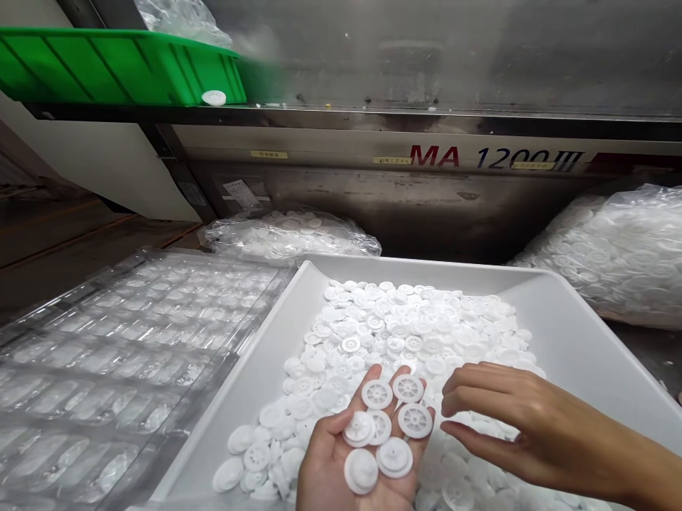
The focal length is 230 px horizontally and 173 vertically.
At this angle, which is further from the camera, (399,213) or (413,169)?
(399,213)

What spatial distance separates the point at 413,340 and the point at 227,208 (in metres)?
0.568

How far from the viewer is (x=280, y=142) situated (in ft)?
1.499

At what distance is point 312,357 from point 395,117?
0.778 metres

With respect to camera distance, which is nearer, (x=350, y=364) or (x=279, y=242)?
(x=350, y=364)

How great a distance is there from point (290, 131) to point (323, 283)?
39.7cm

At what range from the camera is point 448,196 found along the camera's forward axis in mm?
478

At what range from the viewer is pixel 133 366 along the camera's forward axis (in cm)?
32.2

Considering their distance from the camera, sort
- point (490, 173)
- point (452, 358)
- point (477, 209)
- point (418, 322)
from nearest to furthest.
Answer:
point (452, 358) → point (418, 322) → point (490, 173) → point (477, 209)

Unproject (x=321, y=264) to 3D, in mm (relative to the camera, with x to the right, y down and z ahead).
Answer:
(-37, 25, 471)

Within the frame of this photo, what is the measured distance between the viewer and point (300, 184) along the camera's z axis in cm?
51.3

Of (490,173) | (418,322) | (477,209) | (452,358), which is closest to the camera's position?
(452,358)

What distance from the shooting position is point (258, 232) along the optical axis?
0.479m

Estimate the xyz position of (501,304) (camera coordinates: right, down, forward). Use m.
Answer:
(0.309, 0.127, 0.406)

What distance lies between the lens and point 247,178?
52.6cm

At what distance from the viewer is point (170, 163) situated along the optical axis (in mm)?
538

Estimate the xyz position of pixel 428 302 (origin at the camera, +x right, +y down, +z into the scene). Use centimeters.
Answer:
(16.4, 11.6, 41.0)

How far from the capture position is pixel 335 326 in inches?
14.96

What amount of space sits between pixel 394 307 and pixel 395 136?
426mm

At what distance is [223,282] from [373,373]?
0.347m

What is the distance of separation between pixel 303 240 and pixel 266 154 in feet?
0.798

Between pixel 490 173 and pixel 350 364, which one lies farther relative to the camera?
pixel 490 173

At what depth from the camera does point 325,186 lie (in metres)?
0.507
